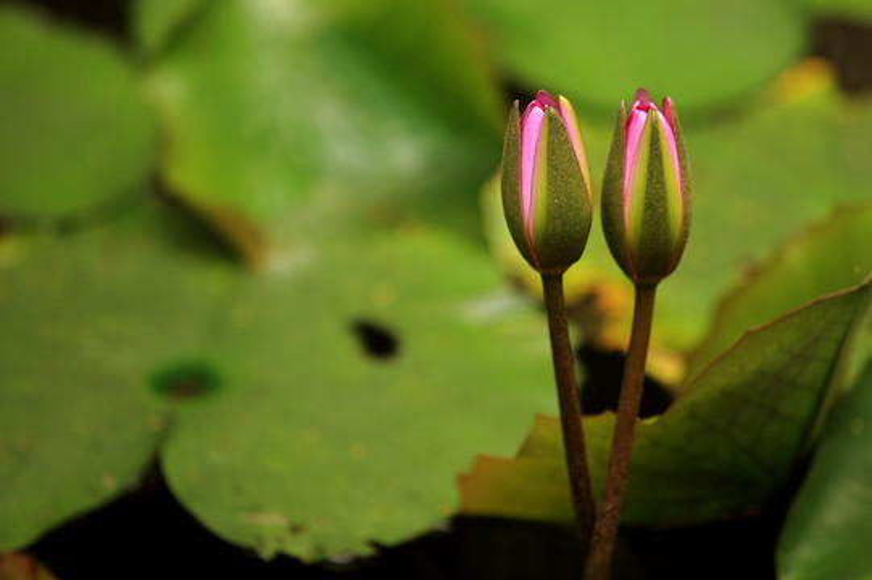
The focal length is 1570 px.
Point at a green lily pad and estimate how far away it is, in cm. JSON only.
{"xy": [697, 432], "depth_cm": 56.5}
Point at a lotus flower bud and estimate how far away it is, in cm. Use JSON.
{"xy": [647, 190], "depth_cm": 46.6}
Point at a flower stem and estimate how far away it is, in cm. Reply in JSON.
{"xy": [568, 403], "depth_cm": 51.1}
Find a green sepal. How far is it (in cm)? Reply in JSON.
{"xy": [616, 194], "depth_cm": 47.1}
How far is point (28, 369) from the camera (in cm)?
72.1
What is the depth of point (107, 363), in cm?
72.9
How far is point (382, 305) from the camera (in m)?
0.776
